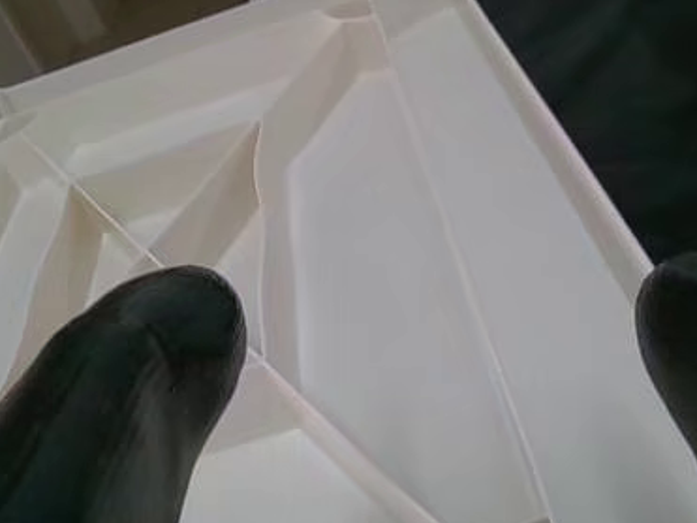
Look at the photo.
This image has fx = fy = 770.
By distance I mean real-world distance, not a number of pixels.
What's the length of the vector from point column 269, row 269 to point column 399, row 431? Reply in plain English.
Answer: Straight-line distance, point column 269, row 269 to point column 399, row 431: 9.3 centimetres.
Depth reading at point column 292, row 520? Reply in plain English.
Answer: In this image, the depth of point column 292, row 520 is roughly 18.8 centimetres.
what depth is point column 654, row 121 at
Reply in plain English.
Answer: In camera coordinates, point column 654, row 121 has a depth of 27.8 centimetres.
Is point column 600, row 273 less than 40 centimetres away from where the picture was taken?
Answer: Yes.
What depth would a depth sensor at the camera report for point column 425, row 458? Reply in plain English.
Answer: Point column 425, row 458 is at a depth of 18.8 centimetres.
